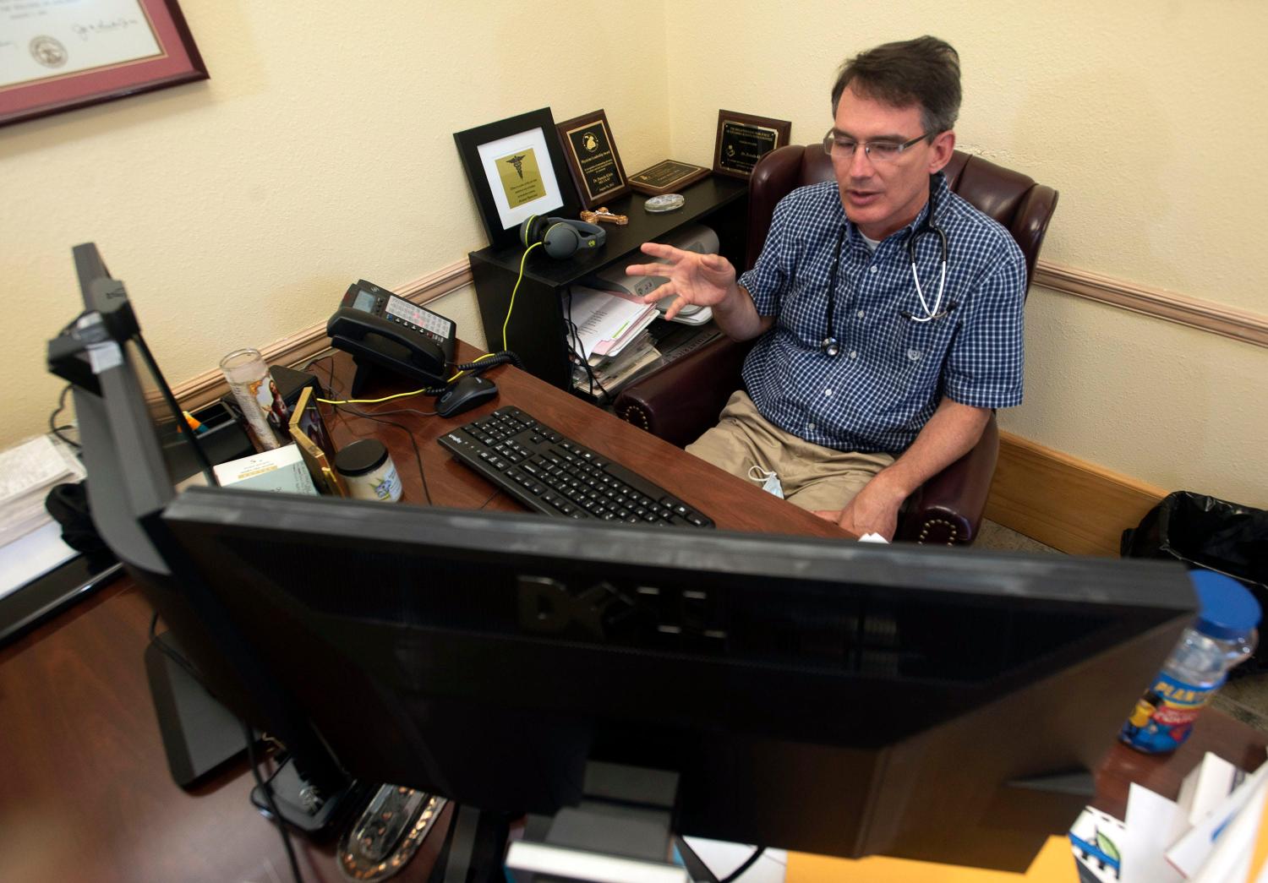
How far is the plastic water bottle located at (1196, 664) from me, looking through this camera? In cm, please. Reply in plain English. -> The distance from the camera to the plastic water bottle located at (1196, 664) is 63.2 cm.
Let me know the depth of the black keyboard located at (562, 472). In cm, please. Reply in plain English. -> The estimated depth of the black keyboard located at (562, 472) from the camera is 94.0 cm.
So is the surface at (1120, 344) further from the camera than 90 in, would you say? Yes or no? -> no
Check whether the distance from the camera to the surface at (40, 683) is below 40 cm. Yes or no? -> no
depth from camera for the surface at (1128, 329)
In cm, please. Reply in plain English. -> The surface at (1128, 329) lies at roughly 134.9 cm from the camera.
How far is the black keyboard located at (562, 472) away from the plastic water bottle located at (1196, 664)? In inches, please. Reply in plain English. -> Measured in 3D, the distance from the black keyboard located at (562, 472) to the plastic water bottle located at (1196, 664) is 24.4 in.
